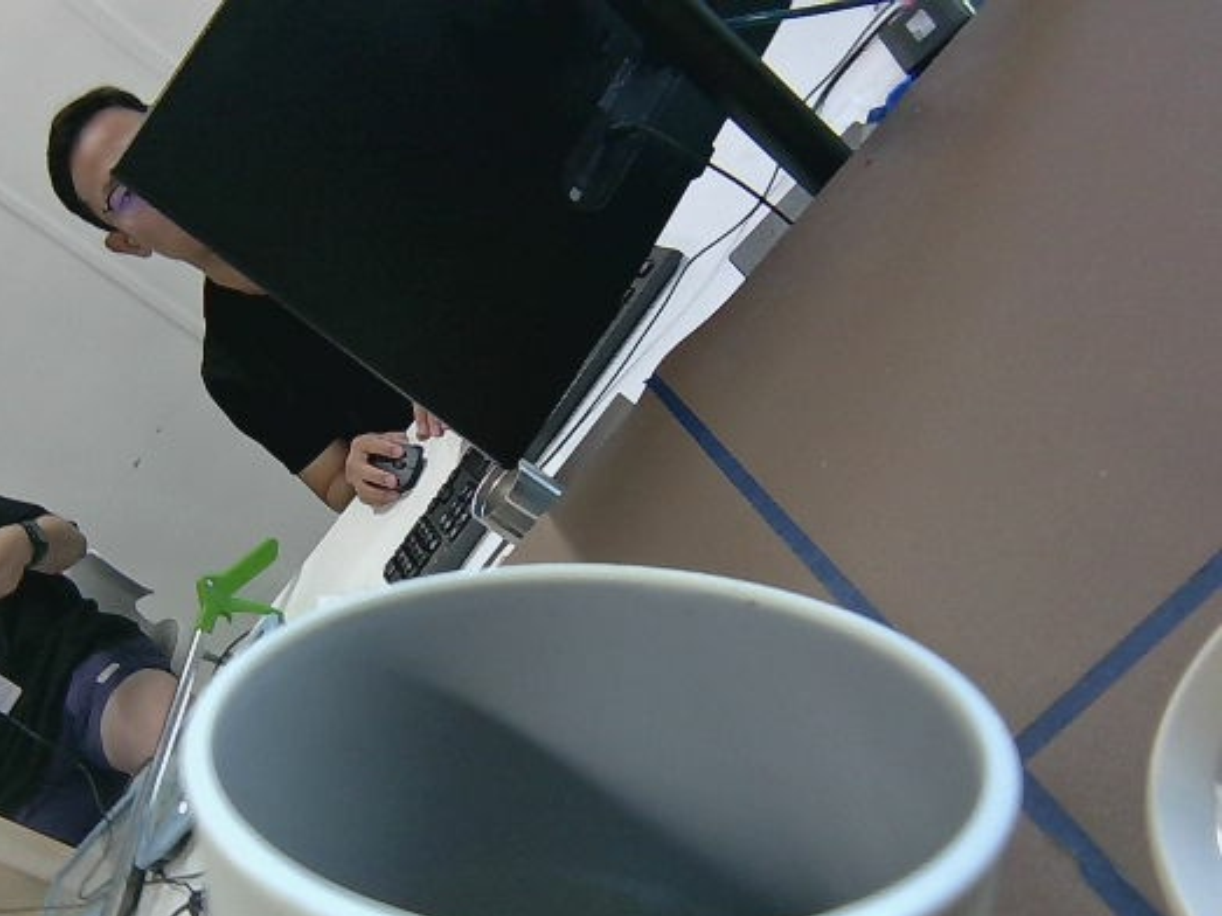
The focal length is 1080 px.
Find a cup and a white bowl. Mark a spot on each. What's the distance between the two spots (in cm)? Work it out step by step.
Cup: pixel (596, 842), depth ≈ 15.6 cm
White bowl: pixel (1188, 741), depth ≈ 18.8 cm
Gap across the image ≈ 10.7 cm
Depth gap = 18.8 − 15.6 = 3.2 cm
Total distance = √(gap across the image² + depth gap²) = √(10.7² + 3.2²) = 11.2 cm
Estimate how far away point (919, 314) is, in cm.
53.6
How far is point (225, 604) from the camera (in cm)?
140.9
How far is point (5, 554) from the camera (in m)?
1.80
